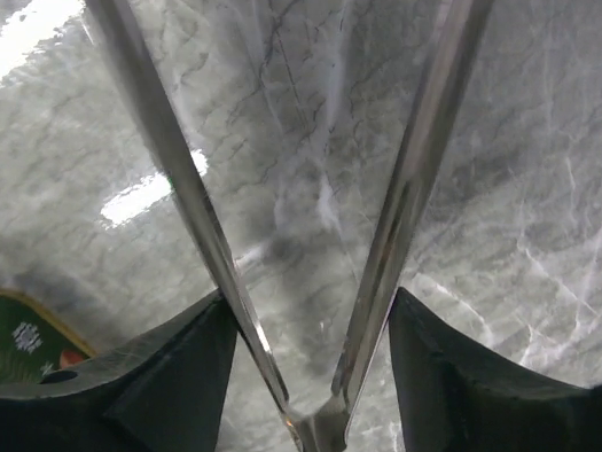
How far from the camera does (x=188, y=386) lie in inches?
3.95

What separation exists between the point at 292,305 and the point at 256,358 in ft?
0.129

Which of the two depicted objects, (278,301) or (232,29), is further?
(278,301)

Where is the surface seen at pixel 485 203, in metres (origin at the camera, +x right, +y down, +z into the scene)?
(0.062, -0.008, 0.148)

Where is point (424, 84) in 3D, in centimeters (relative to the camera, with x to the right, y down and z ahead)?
(3.4, -3.9, 12.2)

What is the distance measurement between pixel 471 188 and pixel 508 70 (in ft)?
0.127

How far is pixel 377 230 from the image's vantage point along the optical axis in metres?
0.155

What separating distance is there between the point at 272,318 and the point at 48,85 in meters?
0.111

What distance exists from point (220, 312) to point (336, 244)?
0.050m

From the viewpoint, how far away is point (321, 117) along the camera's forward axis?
0.129 m

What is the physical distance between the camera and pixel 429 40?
115mm

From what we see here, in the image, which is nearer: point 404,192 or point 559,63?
point 559,63

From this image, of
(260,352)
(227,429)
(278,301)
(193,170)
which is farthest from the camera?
(227,429)

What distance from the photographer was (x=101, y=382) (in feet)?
0.237

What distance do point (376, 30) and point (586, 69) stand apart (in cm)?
6.0

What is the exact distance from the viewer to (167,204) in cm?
14.8

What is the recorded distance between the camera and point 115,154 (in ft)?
0.446

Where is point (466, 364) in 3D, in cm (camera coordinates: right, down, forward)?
(3.0, 2.5, 8.0)

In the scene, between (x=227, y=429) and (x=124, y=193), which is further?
(x=227, y=429)

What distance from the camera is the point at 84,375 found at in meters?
0.077

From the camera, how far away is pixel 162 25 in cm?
11.3

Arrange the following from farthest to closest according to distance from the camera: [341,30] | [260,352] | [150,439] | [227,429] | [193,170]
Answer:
1. [227,429]
2. [260,352]
3. [193,170]
4. [341,30]
5. [150,439]

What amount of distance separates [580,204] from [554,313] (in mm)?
59
